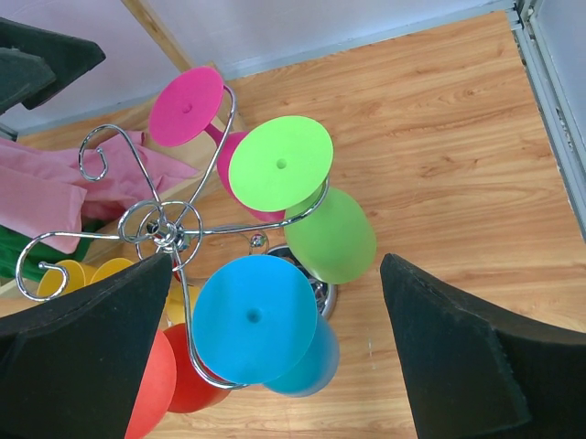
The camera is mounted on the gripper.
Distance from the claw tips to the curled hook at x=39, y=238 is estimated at 23.6 cm.
